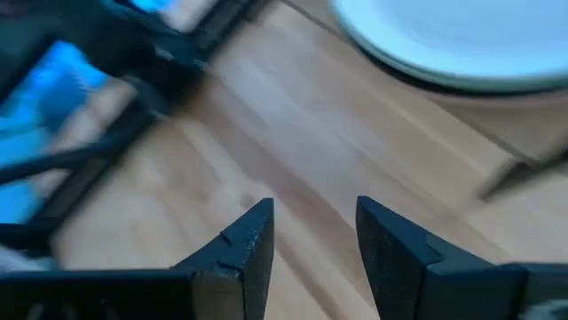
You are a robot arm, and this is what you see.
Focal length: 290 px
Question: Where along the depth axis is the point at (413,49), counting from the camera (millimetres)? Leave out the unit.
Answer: 153

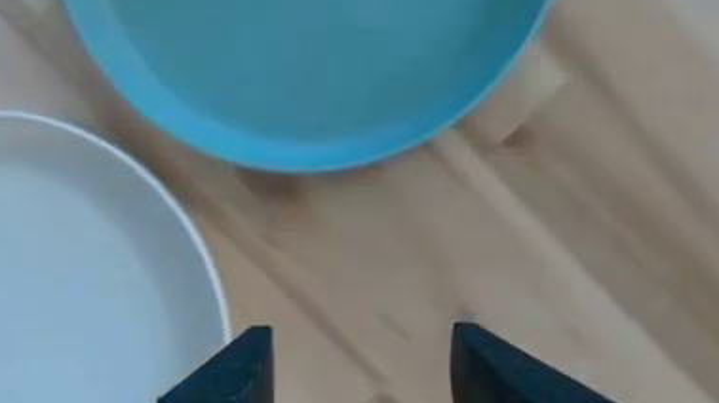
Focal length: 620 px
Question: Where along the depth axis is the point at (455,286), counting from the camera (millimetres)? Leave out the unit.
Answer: 252

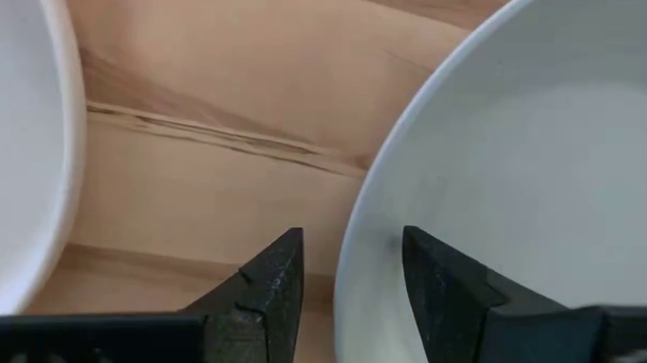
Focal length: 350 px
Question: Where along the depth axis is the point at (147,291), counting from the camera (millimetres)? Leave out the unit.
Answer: 113

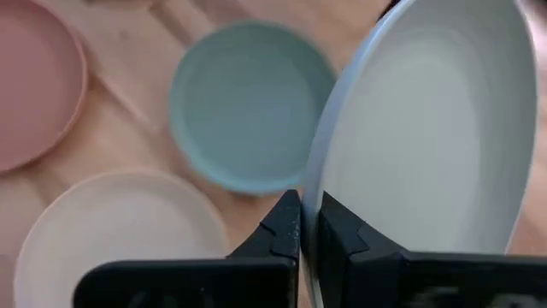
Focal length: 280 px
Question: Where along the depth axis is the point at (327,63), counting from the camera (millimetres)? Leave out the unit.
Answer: 311

